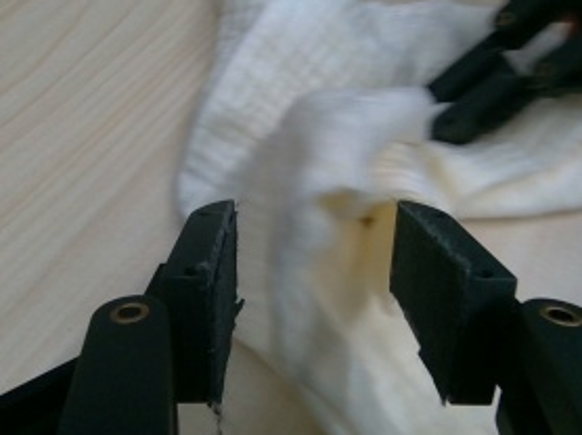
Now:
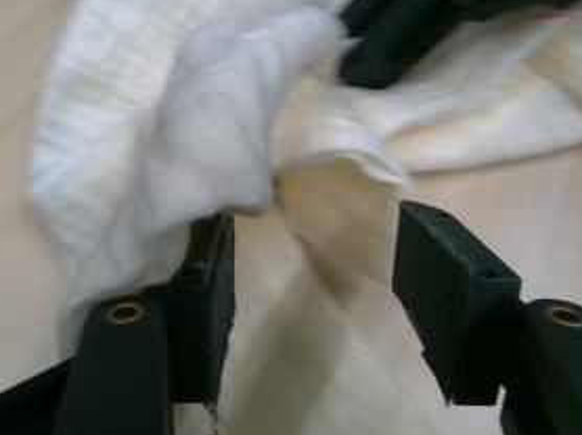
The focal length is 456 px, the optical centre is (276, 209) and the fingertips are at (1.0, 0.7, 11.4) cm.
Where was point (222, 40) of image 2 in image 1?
[331, 100]
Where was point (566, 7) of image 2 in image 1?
out of view
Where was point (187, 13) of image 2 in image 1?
[310, 71]
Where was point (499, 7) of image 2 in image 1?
[573, 90]
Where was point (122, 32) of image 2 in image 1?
[259, 85]
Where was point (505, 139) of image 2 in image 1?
[566, 193]
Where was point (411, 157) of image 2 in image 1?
[487, 206]
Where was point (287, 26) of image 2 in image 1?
[384, 96]
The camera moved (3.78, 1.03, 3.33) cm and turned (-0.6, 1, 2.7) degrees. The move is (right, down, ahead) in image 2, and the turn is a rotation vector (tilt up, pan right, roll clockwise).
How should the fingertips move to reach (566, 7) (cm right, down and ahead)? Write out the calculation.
Match in image 1: out of view, so can't triangulate
Depth by eye ≈ 12.9 cm
Right of the camera = (x - centre x) × depth / focal length = (566 - 276) × 12.9 / 456 = 8.2 cm
Down from the camera = (y - centre y) × depth / focal length = (7 - 209) × 12.9 / 456 = -5.7 cm
From the fingertips = (right, down, depth) - fingertips = (8.2, -5.7, 12.9) - (1.0, 0.7, 11.4) = (7.2, -6.4, 1.5) cm
Between the fingers? no
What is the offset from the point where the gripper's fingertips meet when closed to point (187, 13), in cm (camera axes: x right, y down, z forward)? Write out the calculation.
Match in image 1: (310, 71)
Lens distortion: small
Corrected for the turn = (310, 71) rotated by (0.6, -1, -2.7) degrees = (295, 65)
Disparity in x = 295 - 187 = 108 px
Pixels from centre = 295 - 276 = 19 px
Depth = (focal length × move right - pixels from centre × move ahead) / disparity = (456 × 3.78 - 19 × 3.33) / 108 = (1723.68 - 63.27) / 108 = 1660.41 / 108 = 15.4 cm
Right of the camera = (x - centre x) × depth / focal length = (187 - 276) × 15.4 / 456 = -3.0 cm
Down from the camera = (y - centre y) × depth / focal length = (13 - 209) × 15.4 / 456 = -6.6 cm
From the fingertips = (right, down, depth) - fingertips = (-3.0, -6.6, 15.4) - (1.0, 0.7, 11.4) = (-4.0, -7.3, 4.0) cm
Between the fingers? no
